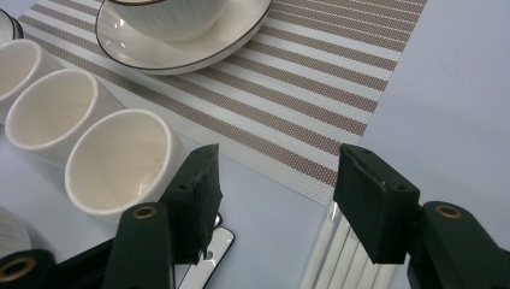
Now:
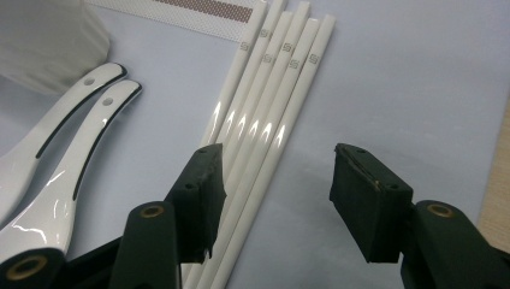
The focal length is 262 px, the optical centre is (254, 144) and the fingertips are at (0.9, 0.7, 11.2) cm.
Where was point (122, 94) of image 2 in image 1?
[220, 248]
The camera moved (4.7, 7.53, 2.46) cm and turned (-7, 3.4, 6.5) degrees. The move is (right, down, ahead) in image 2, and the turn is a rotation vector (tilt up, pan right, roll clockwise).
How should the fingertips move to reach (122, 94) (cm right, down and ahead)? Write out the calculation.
In image 1: (220, 248)
Lens distortion: small
With the camera's turn undone = (220, 248) rotated by (7, -3.4, -6.5) degrees = (216, 217)
Shift in y = 217 - 94 = 123 px
Pixels from centre = 217 - 144 = 73 px
Depth = (focal length * move down - pixels from centre * move ahead) / shift = (262 * 7.53 - 73 * 2.46) / 123 = (1972.86 - 179.58) / 123 = 1793.28 / 123 = 14.6 cm
Right of the camera = (x - centre x) * depth / focal length = (122 - 254) * 14.6 / 262 = -7.4 cm
Down from the camera = (y - centre y) * depth / focal length = (94 - 144) * 14.6 / 262 = -2.8 cm
From the fingertips = (right, down, depth) - fingertips = (-7.4, -2.8, 14.6) - (0.9, 0.7, 11.2) = (-8.3, -3.5, 3.4) cm
Between the fingers? no
